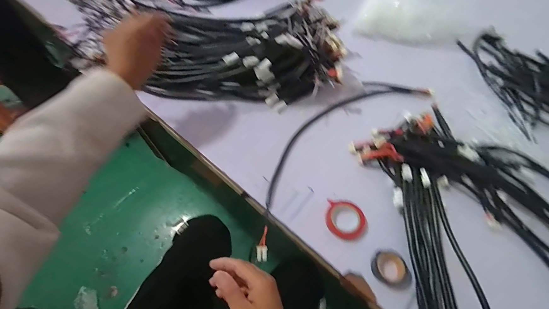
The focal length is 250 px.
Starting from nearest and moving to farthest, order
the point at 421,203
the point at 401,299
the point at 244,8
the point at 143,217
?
the point at 401,299 → the point at 421,203 → the point at 244,8 → the point at 143,217

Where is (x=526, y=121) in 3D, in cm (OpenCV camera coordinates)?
(50.7, -6.6, 49.8)

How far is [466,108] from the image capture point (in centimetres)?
52.7

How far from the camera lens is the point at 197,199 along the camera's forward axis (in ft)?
4.152

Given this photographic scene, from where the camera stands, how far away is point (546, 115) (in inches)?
19.77

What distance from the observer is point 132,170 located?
1.226 m

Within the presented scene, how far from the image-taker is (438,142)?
1.438ft

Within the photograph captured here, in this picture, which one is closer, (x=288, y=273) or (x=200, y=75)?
(x=200, y=75)

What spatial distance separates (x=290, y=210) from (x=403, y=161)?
0.208 m

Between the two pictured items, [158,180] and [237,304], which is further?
[158,180]

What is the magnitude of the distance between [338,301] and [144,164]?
1099 millimetres

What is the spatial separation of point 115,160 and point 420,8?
4.351 feet

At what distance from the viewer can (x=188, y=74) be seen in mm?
509

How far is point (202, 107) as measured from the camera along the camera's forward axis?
0.512 meters

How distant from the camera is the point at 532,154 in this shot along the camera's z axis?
0.462m

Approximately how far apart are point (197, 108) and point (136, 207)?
95.2 centimetres

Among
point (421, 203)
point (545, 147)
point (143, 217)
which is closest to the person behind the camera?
point (421, 203)

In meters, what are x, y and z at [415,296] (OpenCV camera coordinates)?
(0.191, 0.192, 0.335)

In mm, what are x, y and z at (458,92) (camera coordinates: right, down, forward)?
(412, -138, 555)

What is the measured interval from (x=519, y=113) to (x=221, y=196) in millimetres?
1115

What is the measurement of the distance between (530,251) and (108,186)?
143.8 cm

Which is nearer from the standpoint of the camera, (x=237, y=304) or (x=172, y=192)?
(x=237, y=304)

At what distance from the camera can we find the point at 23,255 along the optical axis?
0.282 meters
